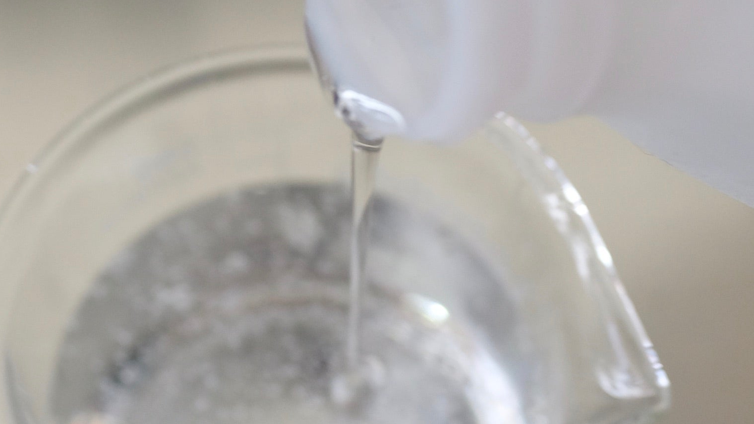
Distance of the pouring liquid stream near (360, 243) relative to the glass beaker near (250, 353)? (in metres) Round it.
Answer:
0.03
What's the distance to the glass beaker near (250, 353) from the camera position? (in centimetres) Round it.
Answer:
18
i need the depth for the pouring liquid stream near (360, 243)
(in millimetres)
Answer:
159
